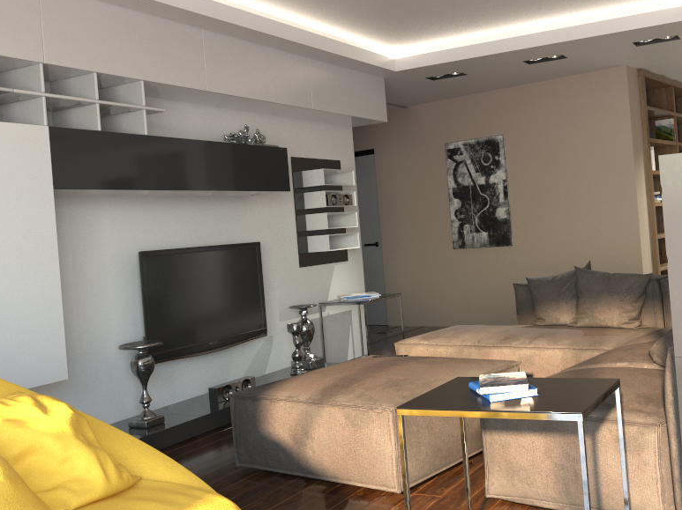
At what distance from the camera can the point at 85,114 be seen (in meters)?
4.48

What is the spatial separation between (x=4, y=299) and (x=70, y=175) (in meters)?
0.71

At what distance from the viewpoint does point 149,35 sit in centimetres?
475

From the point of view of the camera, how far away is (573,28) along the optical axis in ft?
19.1

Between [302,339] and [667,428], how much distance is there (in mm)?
3634

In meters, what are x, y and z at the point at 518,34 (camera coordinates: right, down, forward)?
(1.45, -1.82, 6.20)

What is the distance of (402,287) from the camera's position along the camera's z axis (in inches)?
354

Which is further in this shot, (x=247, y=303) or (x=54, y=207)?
(x=247, y=303)

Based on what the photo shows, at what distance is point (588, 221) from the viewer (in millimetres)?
7325

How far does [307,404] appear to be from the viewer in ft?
11.8

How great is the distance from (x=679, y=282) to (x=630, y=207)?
5262mm

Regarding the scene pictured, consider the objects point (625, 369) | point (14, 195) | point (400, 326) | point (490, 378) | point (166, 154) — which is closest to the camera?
point (490, 378)

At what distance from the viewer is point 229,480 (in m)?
3.84

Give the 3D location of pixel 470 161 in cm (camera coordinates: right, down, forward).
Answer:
(138, -100, 818)

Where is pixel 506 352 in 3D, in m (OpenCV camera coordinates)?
(0.97, 0.58, 4.51)

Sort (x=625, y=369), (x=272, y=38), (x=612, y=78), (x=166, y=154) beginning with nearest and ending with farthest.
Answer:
1. (x=625, y=369)
2. (x=166, y=154)
3. (x=272, y=38)
4. (x=612, y=78)

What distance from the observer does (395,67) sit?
6.73 meters

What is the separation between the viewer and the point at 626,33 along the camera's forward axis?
5674 mm

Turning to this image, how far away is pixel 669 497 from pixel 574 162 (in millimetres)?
5262

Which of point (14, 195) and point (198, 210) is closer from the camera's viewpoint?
point (14, 195)

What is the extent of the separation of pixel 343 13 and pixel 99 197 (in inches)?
82.4

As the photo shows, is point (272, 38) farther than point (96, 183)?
Yes

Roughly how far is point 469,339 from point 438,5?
239 cm
